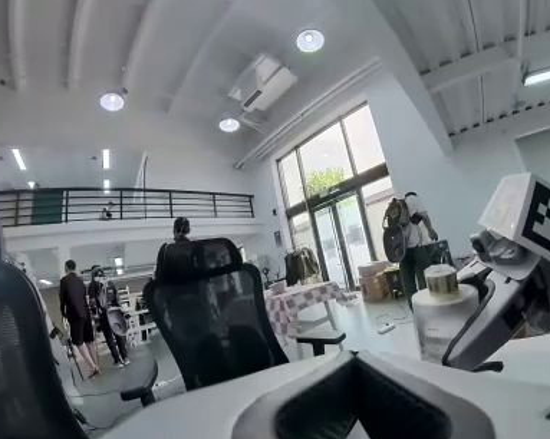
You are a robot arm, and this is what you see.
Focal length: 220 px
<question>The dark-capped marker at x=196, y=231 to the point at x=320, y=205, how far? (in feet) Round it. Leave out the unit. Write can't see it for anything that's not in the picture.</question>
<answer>can't see it</answer>
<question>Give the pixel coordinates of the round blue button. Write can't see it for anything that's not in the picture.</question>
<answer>can't see it</answer>
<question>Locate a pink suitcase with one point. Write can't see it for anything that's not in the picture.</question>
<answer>can't see it</answer>
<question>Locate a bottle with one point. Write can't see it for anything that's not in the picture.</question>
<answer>x=440, y=313</answer>
